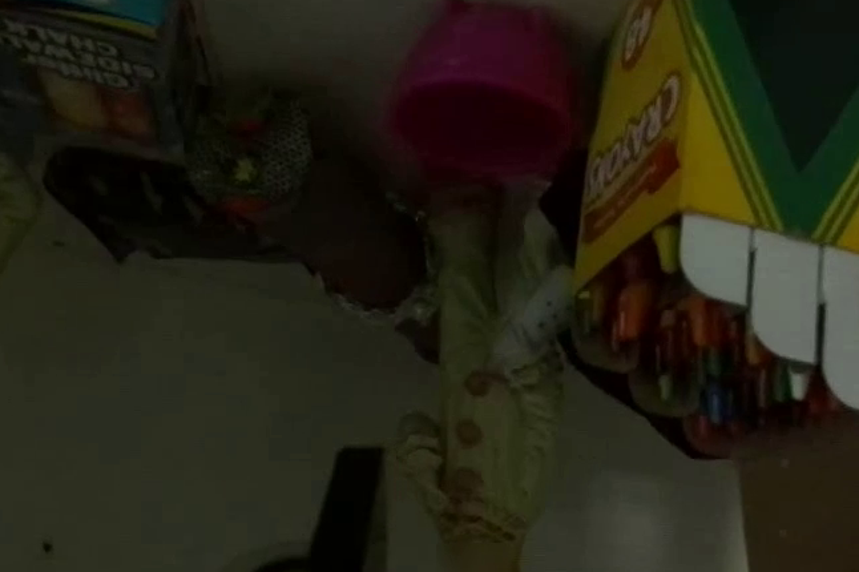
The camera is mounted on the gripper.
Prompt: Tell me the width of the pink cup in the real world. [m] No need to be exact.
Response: 0.05 meters.

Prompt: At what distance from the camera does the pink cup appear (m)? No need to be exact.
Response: 0.32 meters.

